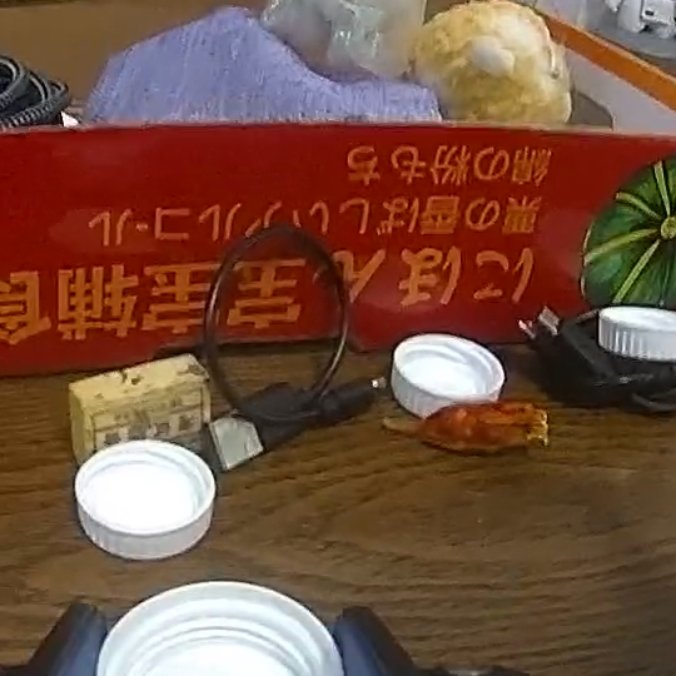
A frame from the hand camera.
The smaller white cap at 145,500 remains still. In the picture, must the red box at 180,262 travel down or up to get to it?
Down
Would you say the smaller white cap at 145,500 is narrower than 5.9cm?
Yes
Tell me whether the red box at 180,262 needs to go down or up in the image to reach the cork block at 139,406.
Down
